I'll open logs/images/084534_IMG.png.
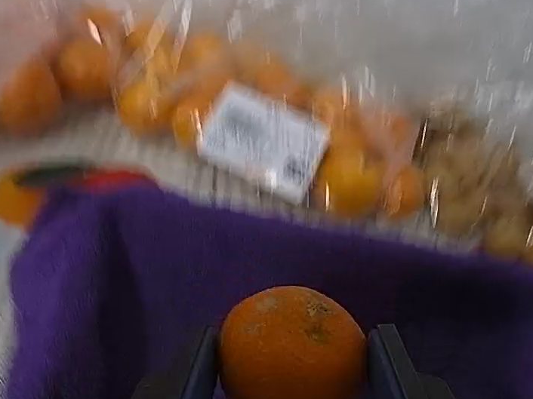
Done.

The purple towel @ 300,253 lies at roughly 18.2 cm from the camera.
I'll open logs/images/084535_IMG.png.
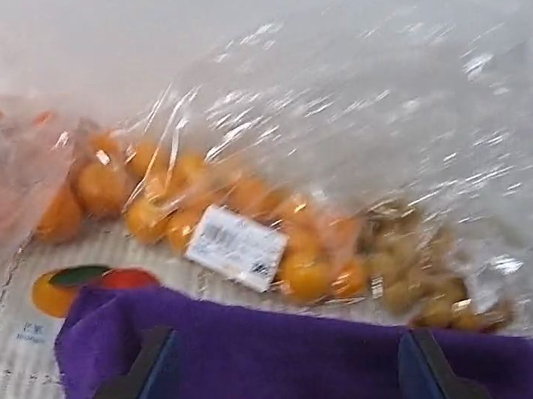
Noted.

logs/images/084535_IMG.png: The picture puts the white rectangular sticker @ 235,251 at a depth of 29.3 cm.
